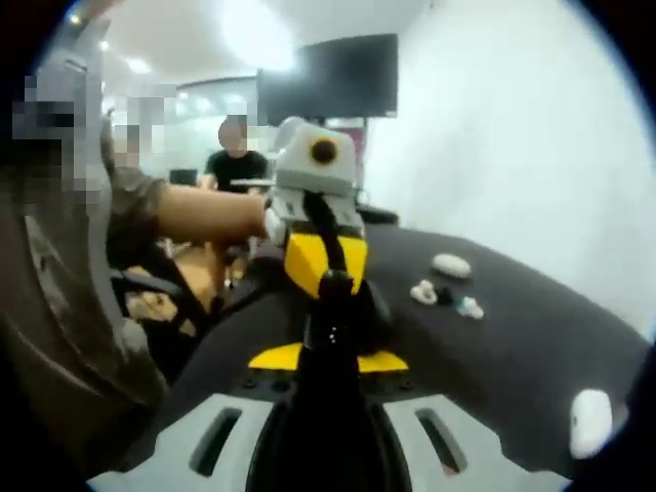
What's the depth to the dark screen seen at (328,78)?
62.3 cm
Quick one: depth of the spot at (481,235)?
65.5 cm
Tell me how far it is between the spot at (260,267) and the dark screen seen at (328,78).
74.9 cm
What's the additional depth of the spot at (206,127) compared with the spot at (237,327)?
212.0 cm
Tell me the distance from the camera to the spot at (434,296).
20.7 cm
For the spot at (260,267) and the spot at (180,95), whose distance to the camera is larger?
the spot at (180,95)
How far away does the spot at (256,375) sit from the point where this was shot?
7.7 cm
